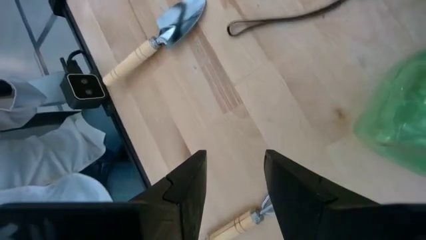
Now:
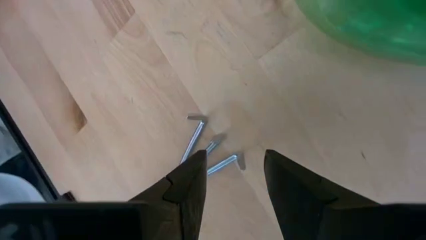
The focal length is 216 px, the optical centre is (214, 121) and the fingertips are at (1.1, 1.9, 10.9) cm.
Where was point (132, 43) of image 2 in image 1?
[237, 120]
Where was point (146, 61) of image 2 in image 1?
[245, 133]
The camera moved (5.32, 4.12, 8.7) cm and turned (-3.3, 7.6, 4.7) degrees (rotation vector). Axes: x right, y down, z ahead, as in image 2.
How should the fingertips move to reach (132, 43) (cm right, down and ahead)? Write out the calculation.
Same point in image 1: (237, 120)
Lens distortion: small
Without the rotation = (237, 120) rotated by (3.3, -7.6, -4.7) degrees = (208, 107)
Parallax in x = 208 - 132 = 76 px
Pixels from centre = 208 - 214 = -6 px
Depth = (focal length × move right - pixels from centre × move ahead) / parallax = (216 × 5.32 - (-6) × 8.7) / 76 = (1149.12 - (-52.2)) / 76 = 1201.32 / 76 = 15.8 cm
Right of the camera = (x - centre x) × depth / focal length = (132 - 214) × 15.8 / 216 = -6.0 cm
Down from the camera = (y - centre y) × depth / focal length = (43 - 121) × 15.8 / 216 = -5.7 cm
From the fingertips = (right, down, depth) - fingertips = (-6.0, -5.7, 15.8) - (1.1, 1.9, 10.9) = (-7.1, -7.6, 4.9) cm
Between the fingers? no
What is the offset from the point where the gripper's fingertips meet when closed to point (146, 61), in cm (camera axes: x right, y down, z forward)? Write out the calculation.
Same point in image 1: (245, 133)
Lens distortion: small
Without the rotation = (245, 133) rotated by (3.3, -7.6, -4.7) degrees = (217, 119)
Parallax in x = 217 - 146 = 71 px
Pixels from centre = 217 - 214 = 3 px
Depth = (focal length × move right - pixels from centre × move ahead) / parallax = (216 × 5.32 - 3 × 8.7) / 71 = (1149.12 - 26.1) / 71 = 1123.02 / 71 = 15.8 cm
Right of the camera = (x - centre x) × depth / focal length = (146 - 214) × 15.8 / 216 = -5.0 cm
Down from the camera = (y - centre y) × depth / focal length = (61 - 121) × 15.8 / 216 = -4.4 cm
From the fingertips = (right, down, depth) - fingertips = (-5.0, -4.4, 15.8) - (1.1, 1.9, 10.9) = (-6.1, -6.3, 4.9) cm
Between the fingers? no
